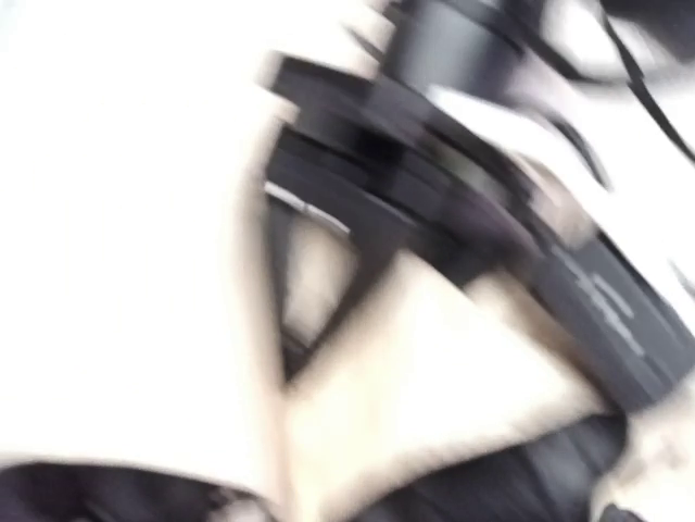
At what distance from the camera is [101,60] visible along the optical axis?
246 millimetres

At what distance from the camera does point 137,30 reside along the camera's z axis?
260 mm

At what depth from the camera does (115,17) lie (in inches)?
10.16

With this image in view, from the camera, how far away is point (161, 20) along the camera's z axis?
0.268 meters

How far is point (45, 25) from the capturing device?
241 millimetres

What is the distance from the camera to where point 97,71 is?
0.243 metres

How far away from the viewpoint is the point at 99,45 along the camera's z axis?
0.248 metres

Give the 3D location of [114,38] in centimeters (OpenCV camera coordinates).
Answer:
(-11.3, -11.1, 25.3)

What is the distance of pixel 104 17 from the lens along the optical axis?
0.255 metres

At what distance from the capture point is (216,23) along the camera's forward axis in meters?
0.280
